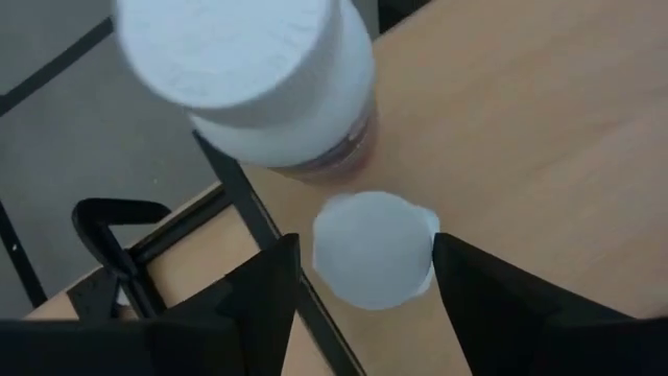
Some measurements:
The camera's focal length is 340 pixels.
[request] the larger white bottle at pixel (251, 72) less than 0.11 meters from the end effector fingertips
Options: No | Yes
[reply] Yes
